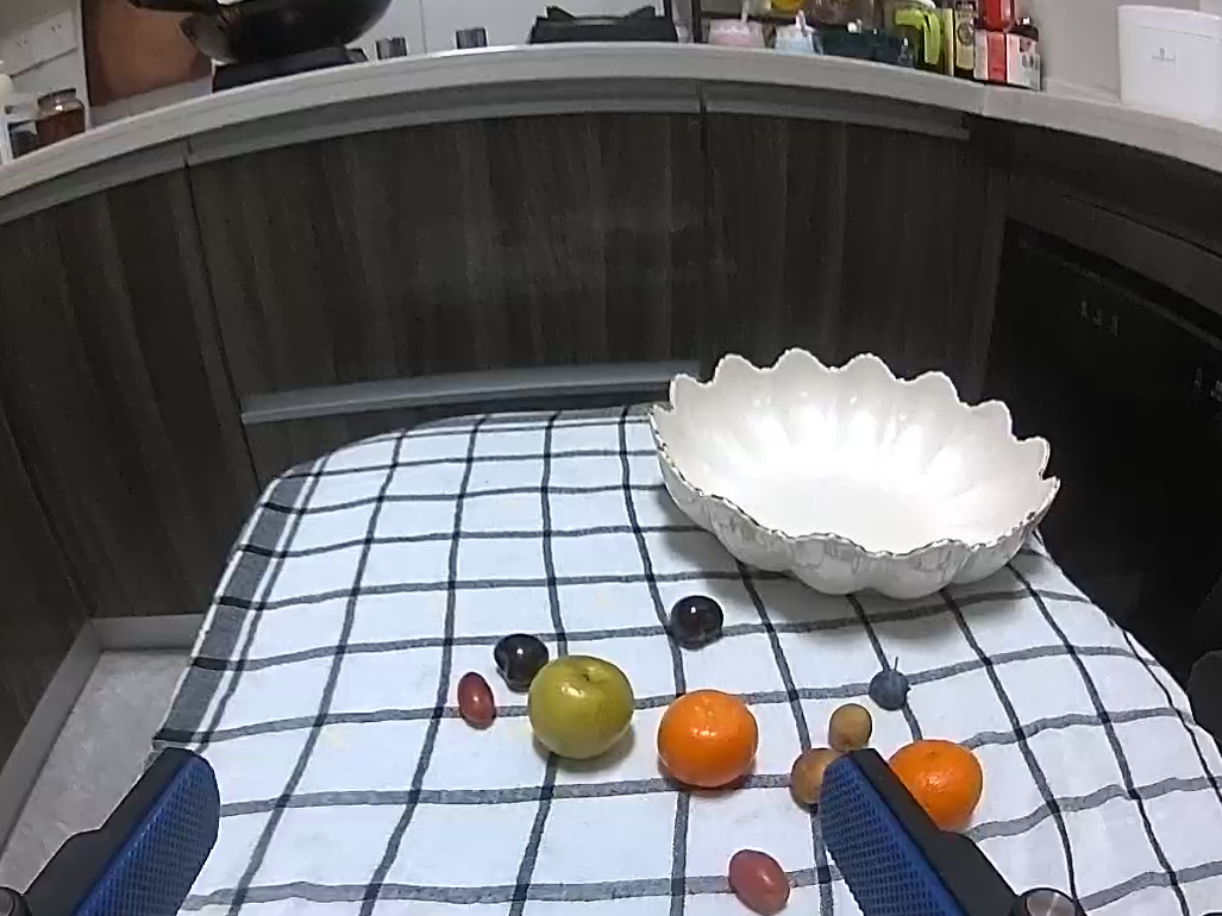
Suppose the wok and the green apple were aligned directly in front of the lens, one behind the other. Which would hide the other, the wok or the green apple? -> The green apple
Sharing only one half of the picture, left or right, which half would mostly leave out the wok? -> Right
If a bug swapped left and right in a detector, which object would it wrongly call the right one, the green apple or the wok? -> The wok
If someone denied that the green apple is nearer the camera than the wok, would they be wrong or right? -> Wrong
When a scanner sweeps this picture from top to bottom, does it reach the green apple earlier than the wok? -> No
